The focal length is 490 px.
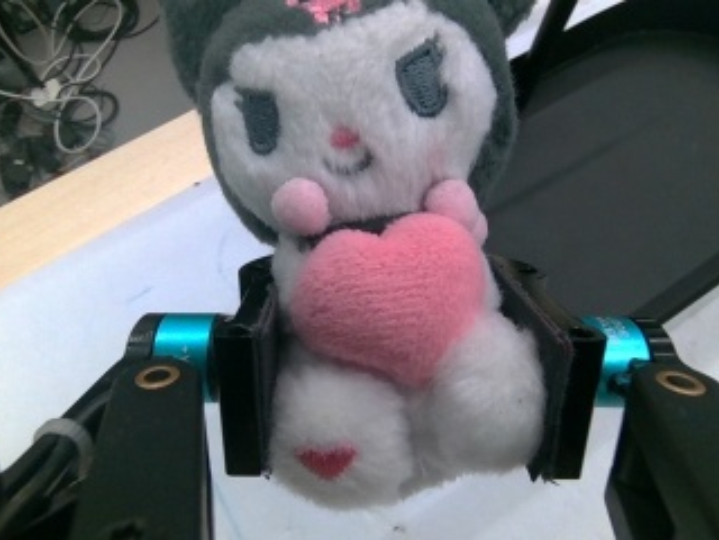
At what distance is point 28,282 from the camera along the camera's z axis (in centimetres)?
26.0

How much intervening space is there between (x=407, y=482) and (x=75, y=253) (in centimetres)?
25.9

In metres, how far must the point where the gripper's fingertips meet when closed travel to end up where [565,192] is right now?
0.200

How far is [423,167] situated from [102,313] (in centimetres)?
23.6

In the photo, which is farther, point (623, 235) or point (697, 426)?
point (623, 235)

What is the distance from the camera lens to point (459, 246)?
66 mm

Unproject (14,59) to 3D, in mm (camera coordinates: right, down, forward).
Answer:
(-827, -504, 1125)

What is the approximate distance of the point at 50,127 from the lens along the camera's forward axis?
1.108 meters

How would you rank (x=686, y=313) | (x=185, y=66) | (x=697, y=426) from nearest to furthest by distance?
(x=697, y=426) < (x=185, y=66) < (x=686, y=313)

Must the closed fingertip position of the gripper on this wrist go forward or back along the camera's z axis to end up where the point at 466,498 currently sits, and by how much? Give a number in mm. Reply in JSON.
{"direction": "forward", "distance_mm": 100}

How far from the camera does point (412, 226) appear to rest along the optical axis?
0.217ft

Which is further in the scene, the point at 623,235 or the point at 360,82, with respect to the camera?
the point at 623,235

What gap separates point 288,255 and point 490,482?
0.186 m

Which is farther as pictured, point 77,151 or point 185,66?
point 77,151

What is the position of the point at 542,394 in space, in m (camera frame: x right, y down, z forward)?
(0.026, 0.018, 0.071)

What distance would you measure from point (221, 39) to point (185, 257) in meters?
0.208

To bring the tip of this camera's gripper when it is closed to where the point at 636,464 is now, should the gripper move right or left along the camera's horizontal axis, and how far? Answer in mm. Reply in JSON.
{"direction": "right", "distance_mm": 35}

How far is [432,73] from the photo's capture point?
2.63 inches

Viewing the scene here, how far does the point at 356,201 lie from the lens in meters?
0.070

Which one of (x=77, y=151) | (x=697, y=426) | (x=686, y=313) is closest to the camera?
(x=697, y=426)

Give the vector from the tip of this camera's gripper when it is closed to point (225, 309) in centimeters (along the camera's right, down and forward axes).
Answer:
(-7.4, 1.3, 13.7)

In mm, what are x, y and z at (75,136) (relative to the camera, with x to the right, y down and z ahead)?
(-660, -311, 1099)

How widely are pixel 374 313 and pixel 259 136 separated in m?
0.030

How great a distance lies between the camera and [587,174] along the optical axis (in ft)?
0.914

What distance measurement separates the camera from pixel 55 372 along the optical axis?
240mm

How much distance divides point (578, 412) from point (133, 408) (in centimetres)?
6.2

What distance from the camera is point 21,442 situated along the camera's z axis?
226mm
